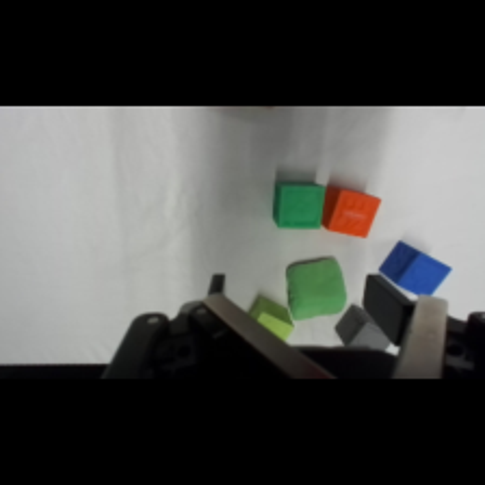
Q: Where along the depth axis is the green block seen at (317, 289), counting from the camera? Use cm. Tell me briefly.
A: 37.9 cm or so.
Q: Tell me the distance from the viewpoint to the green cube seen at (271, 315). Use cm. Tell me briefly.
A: Around 38.2 cm.
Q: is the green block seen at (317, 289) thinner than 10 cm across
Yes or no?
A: yes
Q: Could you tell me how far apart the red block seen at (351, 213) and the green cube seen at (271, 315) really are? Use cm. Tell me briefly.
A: My estimate is 17.9 cm.
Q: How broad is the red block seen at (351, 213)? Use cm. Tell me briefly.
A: Just about 6.2 cm.
